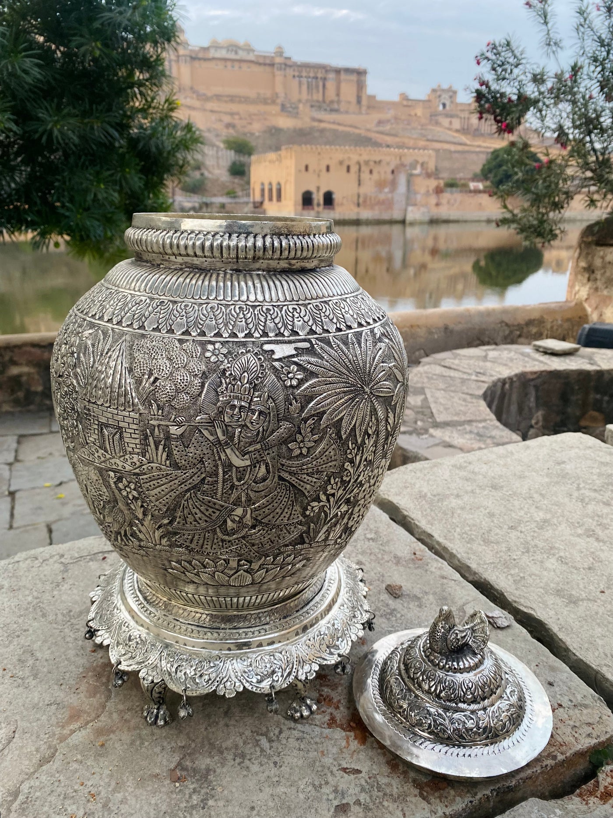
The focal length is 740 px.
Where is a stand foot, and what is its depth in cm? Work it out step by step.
Position in the image: (155, 702)
Opposite edges: (150, 676), (160, 726)
Span in pixels = √((160 - 150)² + (726 - 676)²) = 51 px
True span ≈ 3.8 cm
Distance from the camera = focal length · true span / span in pixels = 740 · 3.8 / 51 = 55.1 cm
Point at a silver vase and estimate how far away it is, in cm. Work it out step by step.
Position in the image: (227, 451)
Opposite edges: (227, 692), (231, 217)
Span in pixels = √((231 - 227)² + (692 - 217)²) = 475 px
True span ≈ 32.9 cm
Distance from the camera = focal length · true span / span in pixels = 740 · 32.9 / 475 = 51.3 cm
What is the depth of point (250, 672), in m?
0.564
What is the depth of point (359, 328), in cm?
52.7
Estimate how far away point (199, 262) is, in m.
0.515
